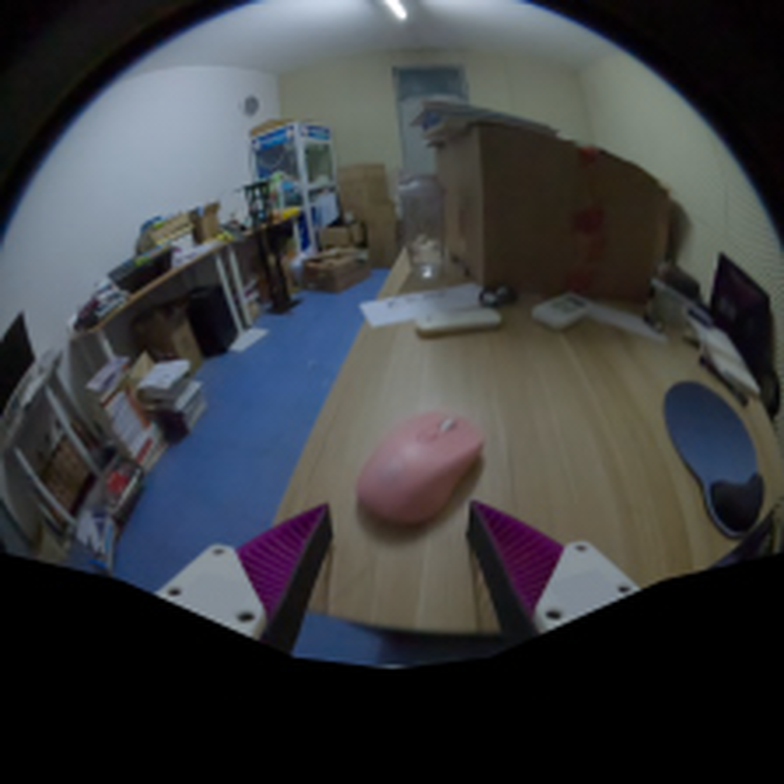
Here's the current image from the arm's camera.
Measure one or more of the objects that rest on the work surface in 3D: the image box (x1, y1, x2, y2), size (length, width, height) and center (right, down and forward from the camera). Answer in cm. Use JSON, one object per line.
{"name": "pink computer mouse", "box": [357, 410, 483, 525], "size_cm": [9.9, 5.8, 3.4], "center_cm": [2.3, 5.4, 21.9]}

